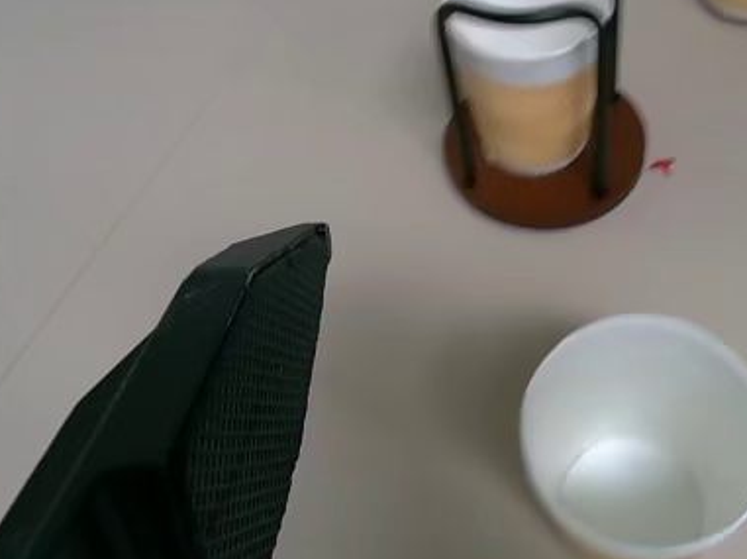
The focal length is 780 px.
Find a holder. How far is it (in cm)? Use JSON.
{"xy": [579, 193], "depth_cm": 36.9}
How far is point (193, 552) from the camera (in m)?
0.062
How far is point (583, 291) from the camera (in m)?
0.346
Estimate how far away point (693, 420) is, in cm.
26.4
